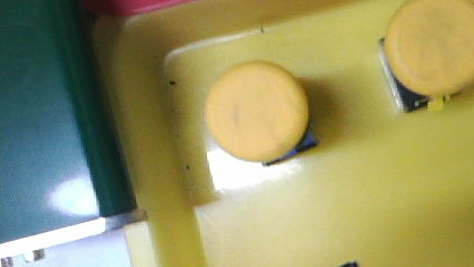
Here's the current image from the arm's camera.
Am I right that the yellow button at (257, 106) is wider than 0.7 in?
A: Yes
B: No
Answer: A: Yes
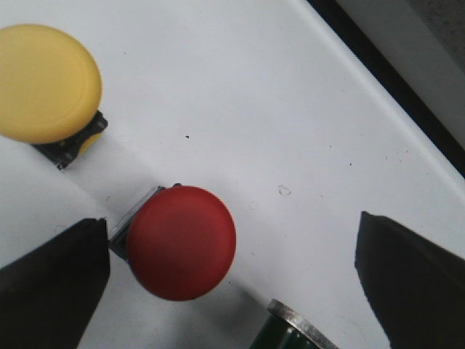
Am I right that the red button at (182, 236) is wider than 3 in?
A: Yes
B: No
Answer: B: No
